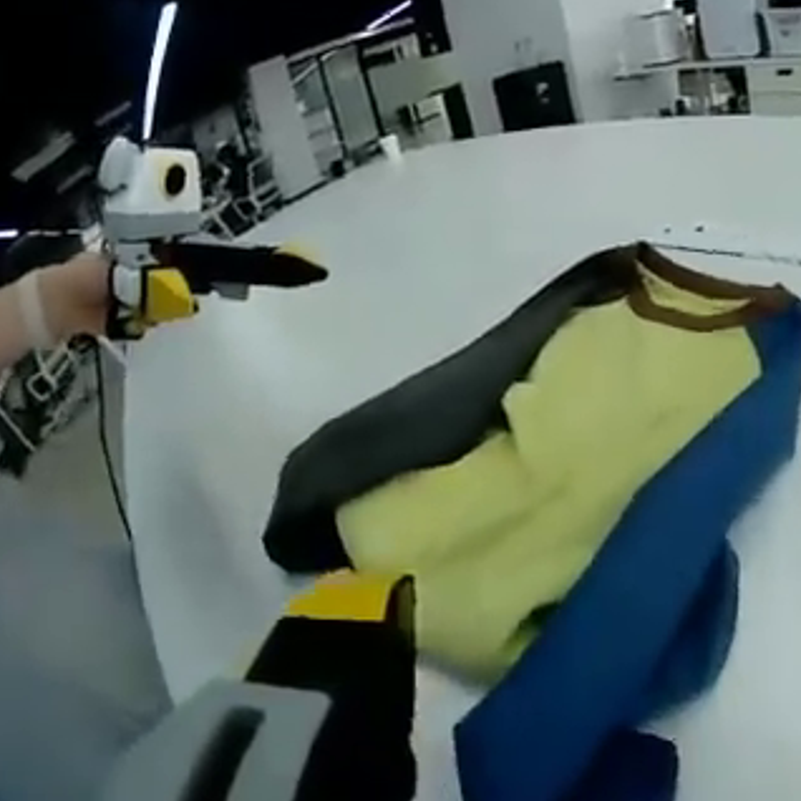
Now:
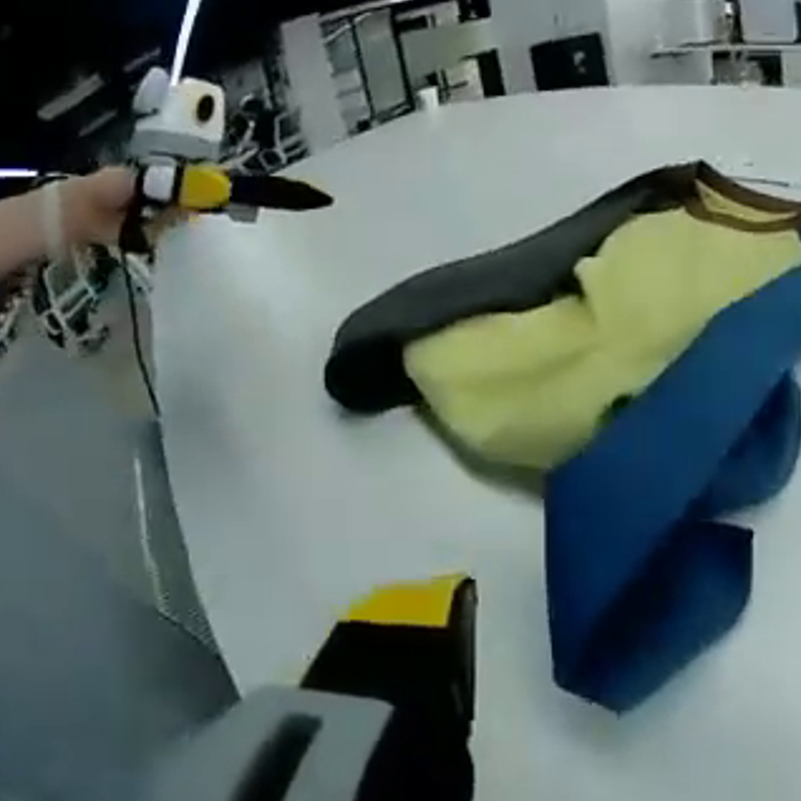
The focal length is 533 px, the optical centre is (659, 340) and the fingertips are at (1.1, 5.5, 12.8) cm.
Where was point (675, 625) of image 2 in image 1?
out of view
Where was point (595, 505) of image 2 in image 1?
[514, 740]
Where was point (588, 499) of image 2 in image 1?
[507, 734]
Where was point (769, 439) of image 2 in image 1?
[698, 639]
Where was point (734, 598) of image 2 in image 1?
out of view
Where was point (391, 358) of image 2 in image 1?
[326, 524]
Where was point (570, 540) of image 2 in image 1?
[488, 785]
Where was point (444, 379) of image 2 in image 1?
[376, 557]
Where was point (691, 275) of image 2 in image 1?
[632, 399]
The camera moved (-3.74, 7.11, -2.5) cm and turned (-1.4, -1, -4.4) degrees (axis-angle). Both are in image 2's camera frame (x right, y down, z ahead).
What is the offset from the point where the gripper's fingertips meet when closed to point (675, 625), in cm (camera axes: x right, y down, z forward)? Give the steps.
Match in image 1: out of view, so can't triangulate
Depth ≈ 14.2 cm
Right of the camera ≈ 0.5 cm
Down from the camera ≈ 8.5 cm
From the fingertips = (right, down, depth) - fingertips = (0.5, 8.5, 14.2) - (1.1, 5.5, 12.8) = (-0.6, 3.0, 1.4) cm
Between the fingers? no
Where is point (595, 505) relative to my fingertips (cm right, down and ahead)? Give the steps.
Match in image 1: (514, 740)
Lens distortion: too large to triangulate
Depth ≈ 15.2 cm
Right of the camera ≈ -1.9 cm
Down from the camera ≈ 4.9 cm
From the fingertips = (right, down, depth) - fingertips = (-1.9, 4.9, 15.2) - (1.1, 5.5, 12.8) = (-3.0, -0.6, 2.4) cm
Between the fingers? no
